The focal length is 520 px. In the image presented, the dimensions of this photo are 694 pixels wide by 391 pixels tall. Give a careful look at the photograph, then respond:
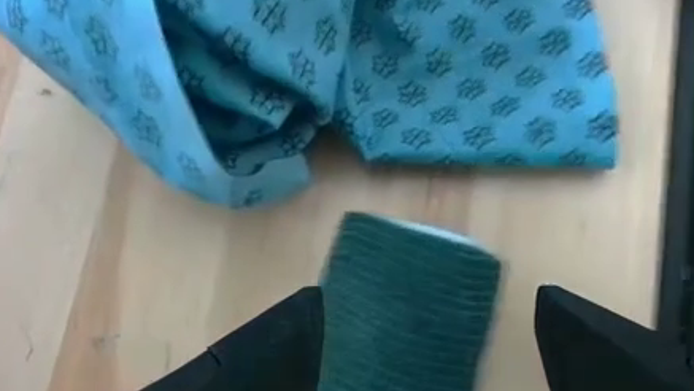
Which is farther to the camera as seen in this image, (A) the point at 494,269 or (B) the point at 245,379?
(A) the point at 494,269

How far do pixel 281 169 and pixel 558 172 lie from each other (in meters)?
0.090

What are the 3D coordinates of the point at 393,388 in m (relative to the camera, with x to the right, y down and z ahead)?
(0.013, 0.055, 0.144)

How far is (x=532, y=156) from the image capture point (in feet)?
0.520

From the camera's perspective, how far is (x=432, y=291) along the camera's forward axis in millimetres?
148

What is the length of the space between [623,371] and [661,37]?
14.7 cm

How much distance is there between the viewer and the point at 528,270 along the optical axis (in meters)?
0.160

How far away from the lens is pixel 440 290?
0.486ft

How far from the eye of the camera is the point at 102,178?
0.596ft

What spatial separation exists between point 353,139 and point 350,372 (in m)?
0.071

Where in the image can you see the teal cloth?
[348, 53]

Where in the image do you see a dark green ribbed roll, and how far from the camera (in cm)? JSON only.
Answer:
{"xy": [405, 328], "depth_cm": 14.7}

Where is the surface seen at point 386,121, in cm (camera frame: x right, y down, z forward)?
(1.4, -2.5, 17.3)

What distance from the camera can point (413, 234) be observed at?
15.2 centimetres

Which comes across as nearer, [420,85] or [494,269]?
[494,269]

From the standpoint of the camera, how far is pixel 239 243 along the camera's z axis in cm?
17.2

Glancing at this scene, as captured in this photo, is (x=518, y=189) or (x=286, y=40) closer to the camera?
(x=286, y=40)

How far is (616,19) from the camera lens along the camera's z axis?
6.90 inches

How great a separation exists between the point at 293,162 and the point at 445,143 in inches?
1.88
